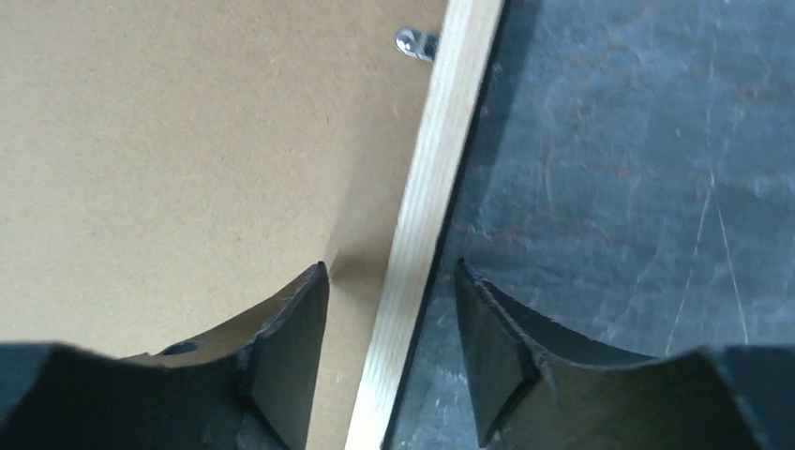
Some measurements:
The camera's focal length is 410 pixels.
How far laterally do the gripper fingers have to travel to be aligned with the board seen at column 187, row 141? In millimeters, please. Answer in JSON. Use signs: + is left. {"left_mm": 87}
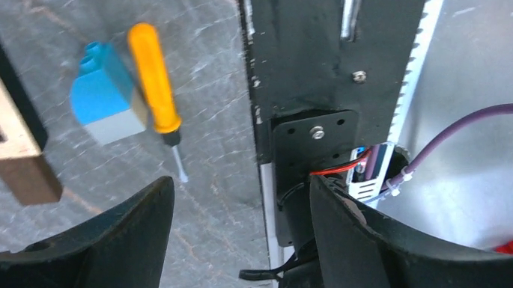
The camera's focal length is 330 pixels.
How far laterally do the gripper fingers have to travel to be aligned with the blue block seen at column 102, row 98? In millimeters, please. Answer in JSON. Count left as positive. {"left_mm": 78}
